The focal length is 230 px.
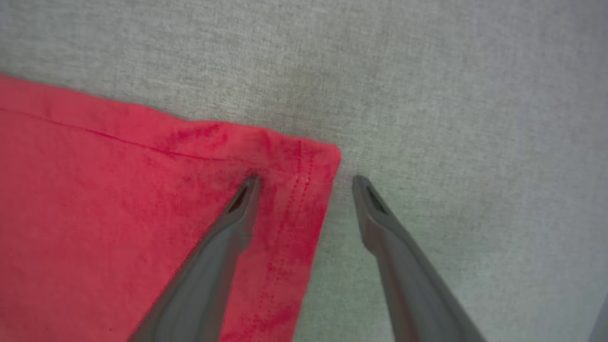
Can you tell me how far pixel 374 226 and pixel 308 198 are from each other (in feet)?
0.106

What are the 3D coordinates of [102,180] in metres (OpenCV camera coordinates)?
(-0.078, 0.005, 0.089)

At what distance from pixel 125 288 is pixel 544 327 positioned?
0.821 feet

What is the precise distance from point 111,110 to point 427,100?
0.133 metres

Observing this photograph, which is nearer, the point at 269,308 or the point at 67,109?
the point at 67,109

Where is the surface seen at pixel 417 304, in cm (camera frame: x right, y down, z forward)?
(2.9, 3.5, 5.9)

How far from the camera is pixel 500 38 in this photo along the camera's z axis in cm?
11.2

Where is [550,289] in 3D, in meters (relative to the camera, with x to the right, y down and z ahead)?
(0.160, 0.078, 0.140)

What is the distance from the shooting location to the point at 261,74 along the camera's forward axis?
96 millimetres

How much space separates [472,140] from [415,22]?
6.3 centimetres

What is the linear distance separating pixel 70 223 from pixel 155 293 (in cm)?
4.4

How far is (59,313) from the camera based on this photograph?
92 mm

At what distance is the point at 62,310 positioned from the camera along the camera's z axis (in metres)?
0.092

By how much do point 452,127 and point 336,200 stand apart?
0.221 feet

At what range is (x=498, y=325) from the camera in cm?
13.6

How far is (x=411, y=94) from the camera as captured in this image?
107mm

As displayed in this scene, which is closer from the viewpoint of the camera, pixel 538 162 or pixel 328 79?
pixel 328 79

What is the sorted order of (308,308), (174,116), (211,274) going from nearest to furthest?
(211,274) < (174,116) < (308,308)

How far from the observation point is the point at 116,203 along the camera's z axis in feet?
0.299

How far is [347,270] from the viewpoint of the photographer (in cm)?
11.3

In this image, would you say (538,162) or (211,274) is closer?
(211,274)

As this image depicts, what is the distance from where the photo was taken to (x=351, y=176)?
10.7 centimetres

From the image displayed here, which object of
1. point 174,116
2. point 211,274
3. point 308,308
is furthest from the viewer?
point 308,308
